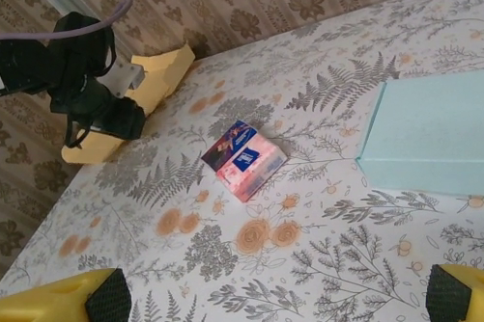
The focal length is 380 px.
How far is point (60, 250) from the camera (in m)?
0.592
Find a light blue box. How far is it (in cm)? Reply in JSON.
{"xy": [478, 133], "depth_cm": 29.0}
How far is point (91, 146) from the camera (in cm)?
74.4
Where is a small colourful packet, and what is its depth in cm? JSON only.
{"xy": [242, 157], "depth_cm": 45.0}
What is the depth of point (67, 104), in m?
0.510
